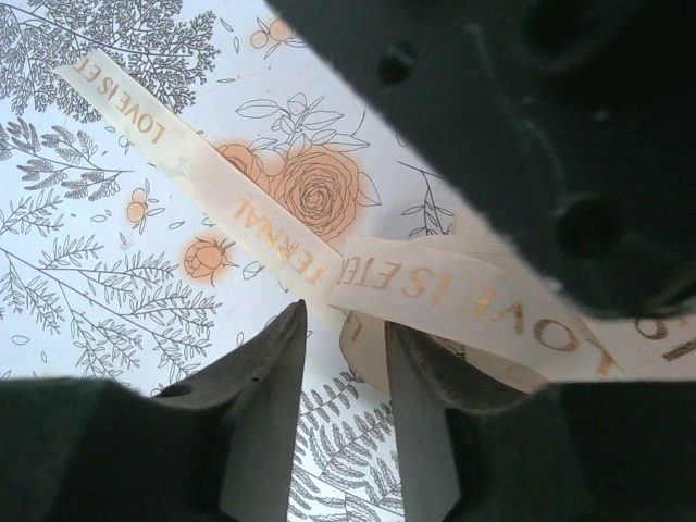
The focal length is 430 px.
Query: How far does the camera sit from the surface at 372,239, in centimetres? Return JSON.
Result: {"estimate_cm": 16.3}
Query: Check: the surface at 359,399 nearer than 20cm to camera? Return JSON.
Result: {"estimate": true}
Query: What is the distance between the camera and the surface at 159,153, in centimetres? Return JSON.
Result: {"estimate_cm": 20.1}
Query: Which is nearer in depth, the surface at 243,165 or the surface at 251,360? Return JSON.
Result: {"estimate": "surface at 251,360"}
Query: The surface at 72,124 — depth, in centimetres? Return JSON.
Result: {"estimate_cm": 21.8}
